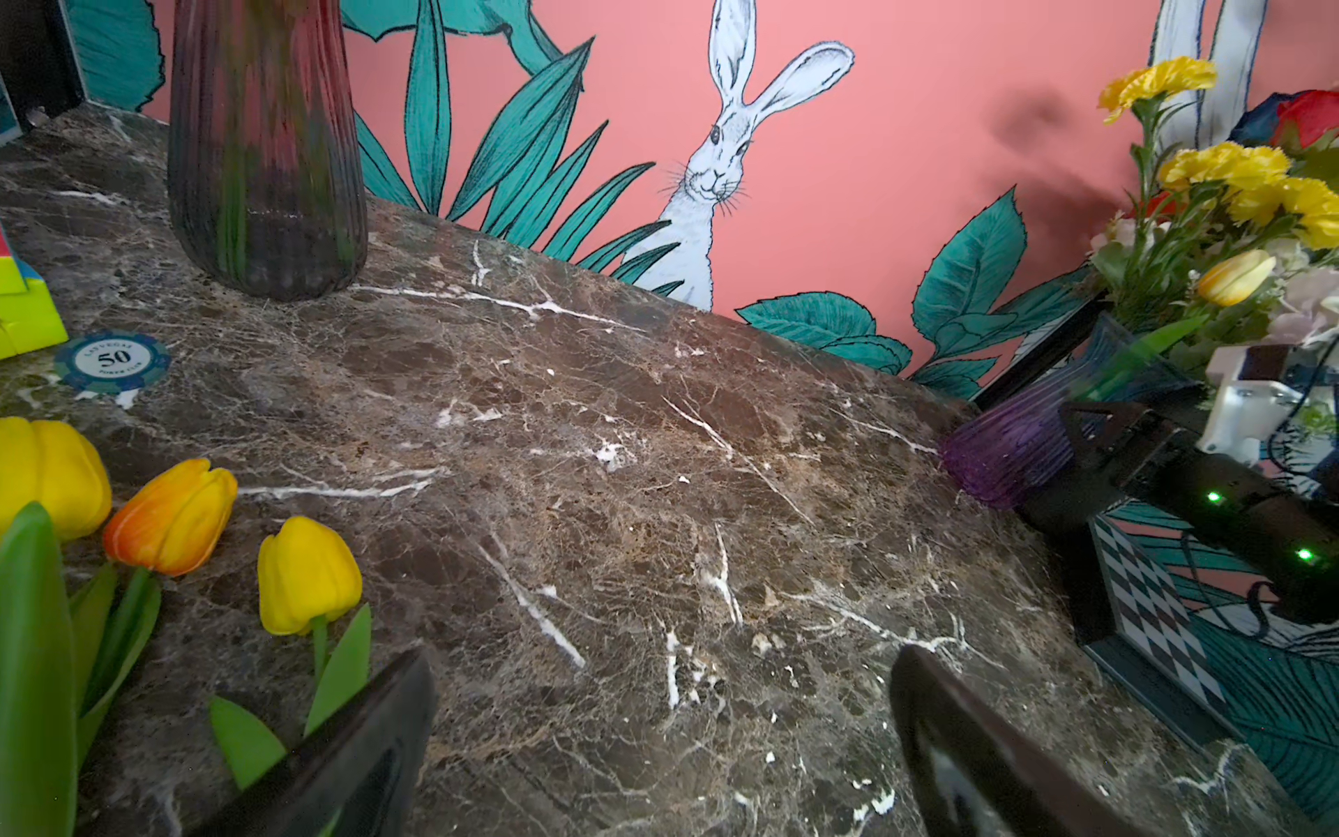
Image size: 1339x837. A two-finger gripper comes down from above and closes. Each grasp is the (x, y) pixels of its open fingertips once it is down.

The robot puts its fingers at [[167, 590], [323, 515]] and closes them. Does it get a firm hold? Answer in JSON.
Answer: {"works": false, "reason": "slips"}

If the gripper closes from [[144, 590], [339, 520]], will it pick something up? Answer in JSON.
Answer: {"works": false, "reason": "slips"}

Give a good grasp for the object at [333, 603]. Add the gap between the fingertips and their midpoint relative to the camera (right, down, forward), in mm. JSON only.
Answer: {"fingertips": [[235, 662], [388, 582]], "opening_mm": 58, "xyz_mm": [-148, 87, 206]}

